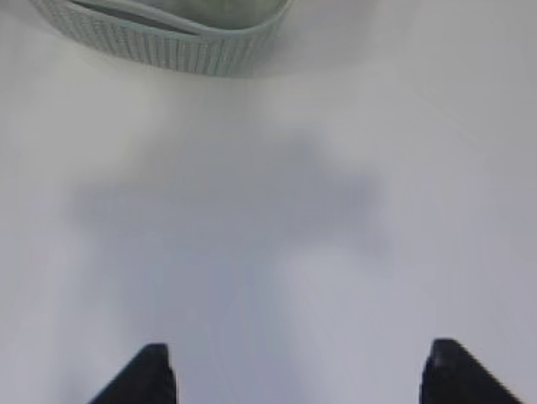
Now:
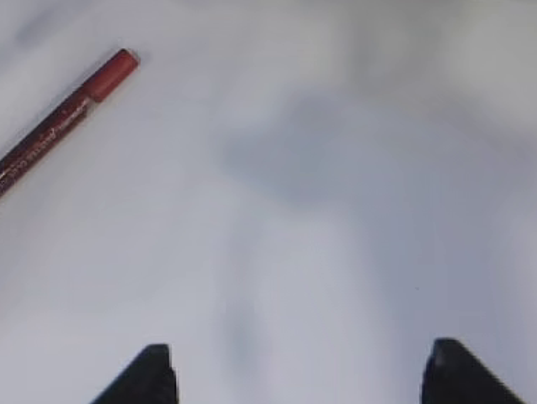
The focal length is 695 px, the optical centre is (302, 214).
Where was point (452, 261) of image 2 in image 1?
[225, 330]
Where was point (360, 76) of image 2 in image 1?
[105, 167]
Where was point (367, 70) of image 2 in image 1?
[111, 161]
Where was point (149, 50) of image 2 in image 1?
out of view
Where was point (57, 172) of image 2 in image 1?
out of view
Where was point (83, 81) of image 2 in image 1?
out of view
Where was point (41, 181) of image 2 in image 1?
out of view
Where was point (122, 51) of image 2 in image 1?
out of view
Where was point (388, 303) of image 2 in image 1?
hidden
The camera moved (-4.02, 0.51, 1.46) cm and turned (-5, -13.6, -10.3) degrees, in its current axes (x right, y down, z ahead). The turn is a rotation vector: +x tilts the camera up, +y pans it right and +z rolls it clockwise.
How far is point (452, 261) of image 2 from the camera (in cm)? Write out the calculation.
Match in image 1: (225, 330)
Lens distortion: small
Corrected for the turn = (225, 330) rotated by (5, 13.6, 10.3) degrees = (376, 268)
Disparity in x = 376 - 452 = -76 px
Pixels from centre = 376 - 302 = 74 px
Depth = (focal length * move right - pixels from centre * move ahead) / disparity = (695 * (-4.02) - 74 * 1.46) / (-76) = (-2793.9 - 108.04) / (-76) = -2901.94 / (-76) = 38.2 cm
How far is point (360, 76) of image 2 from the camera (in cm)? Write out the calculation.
Match in image 1: (105, 167)
Lens distortion: small
Corrected for the turn = (105, 167) rotated by (5, 13.6, 10.3) degrees = (290, 89)
Disparity in x = 290 - 360 = -70 px
Pixels from centre = 290 - 302 = -12 px
Depth = (focal length * move right - pixels from centre * move ahead) / disparity = (695 * (-4.02) - (-12) * 1.46) / (-70) = (-2793.9 - (-17.52)) / (-70) = -2776.38 / (-70) = 39.7 cm
